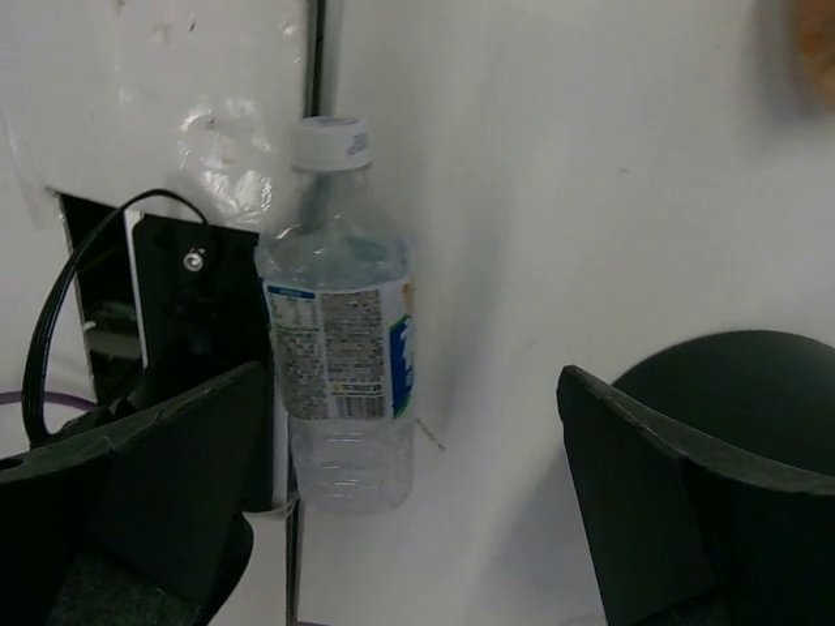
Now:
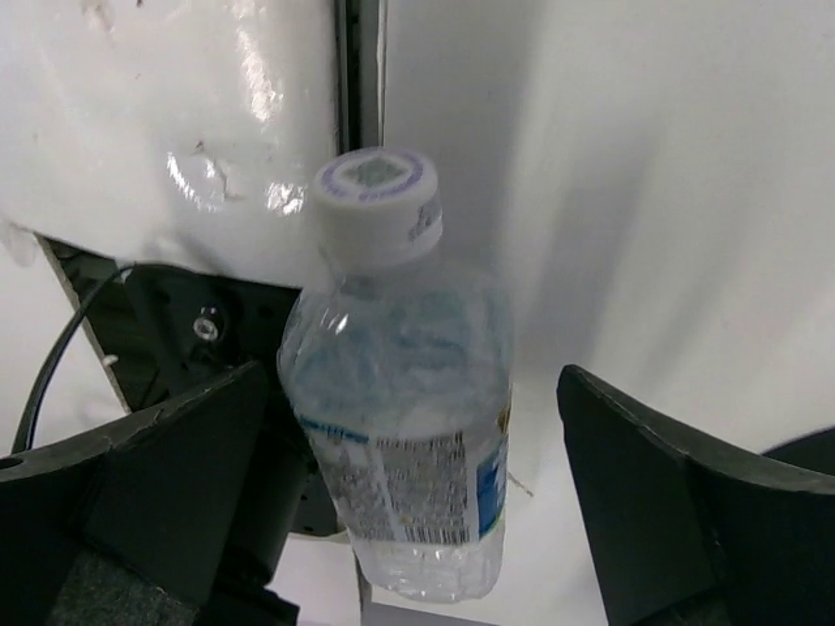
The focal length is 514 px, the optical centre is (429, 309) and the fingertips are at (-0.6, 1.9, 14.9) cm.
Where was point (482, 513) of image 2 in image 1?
[395, 388]
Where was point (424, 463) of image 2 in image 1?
[353, 320]
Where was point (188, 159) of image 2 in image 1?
[201, 133]
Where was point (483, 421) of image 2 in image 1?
[391, 284]
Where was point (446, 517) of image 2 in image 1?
[368, 382]
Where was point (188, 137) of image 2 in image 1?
[204, 116]
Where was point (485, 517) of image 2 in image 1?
[398, 395]
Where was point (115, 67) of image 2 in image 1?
[165, 66]
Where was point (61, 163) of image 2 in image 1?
[106, 134]
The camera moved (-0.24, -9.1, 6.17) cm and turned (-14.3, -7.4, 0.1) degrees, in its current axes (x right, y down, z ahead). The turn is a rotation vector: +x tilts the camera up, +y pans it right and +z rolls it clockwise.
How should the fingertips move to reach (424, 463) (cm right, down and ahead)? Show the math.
Same point in image 1: (353, 320)
Lens distortion: small
Without the rotation = (353, 320) rotated by (14.3, 7.4, -0.1) degrees = (419, 190)
Parallax in y = 190 − 463 = -273 px
Pixels from centre = 190 − 309 = -119 px
Depth = (focal length × move down − pixels from centre × move ahead) ÷ parallax = (514 × (-9.1) − (-119) × 6.17) ÷ (-273) = (-4677.4 − (-734.23)) ÷ (-273) = -3943.17 ÷ (-273) = 14.4 cm
Right of the camera = (x − centre x) × depth ÷ focal length = (424 − 429) × 14.4 ÷ 514 = -0.1 cm
Down from the camera = (y − centre y) × depth ÷ focal length = (463 − 309) × 14.4 ÷ 514 = 4.3 cm
From the fingertips = (right, down, depth) − fingertips = (-0.1, 4.3, 14.4) − (-0.6, 1.9, 14.9) = (0.5, 2.4, -0.5) cm
Is that point where the fingertips would close? maybe
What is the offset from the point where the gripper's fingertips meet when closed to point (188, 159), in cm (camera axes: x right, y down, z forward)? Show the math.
Same point in image 1: (201, 133)
Lens distortion: small
Without the rotation = (201, 133) rotated by (14.3, 7.4, -0.1) degrees = (253, -13)
Parallax in y = -13 − 159 = -172 px
Pixels from centre = -13 − 309 = -322 px
Depth = (focal length × move down − pixels from centre × move ahead) ÷ parallax = (514 × (-9.1) − (-322) × 6.17) ÷ (-172) = (-4677.4 − (-1986.74)) ÷ (-172) = -2690.66 ÷ (-172) = 15.6 cm
Right of the camera = (x − centre x) × depth ÷ focal length = (188 − 429) × 15.6 ÷ 514 = -7.3 cm
Down from the camera = (y − centre y) × depth ÷ focal length = (159 − 309) × 15.6 ÷ 514 = -4.6 cm
From the fingertips = (right, down, depth) − fingertips = (-7.3, -4.6, 15.6) − (-0.6, 1.9, 14.9) = (-6.7, -6.5, 0.7) cm
Is that point where the fingertips would close? no
